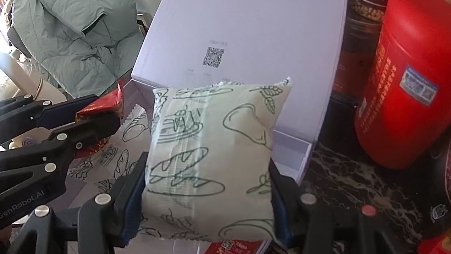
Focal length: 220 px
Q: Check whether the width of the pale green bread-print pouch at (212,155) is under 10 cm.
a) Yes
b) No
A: a
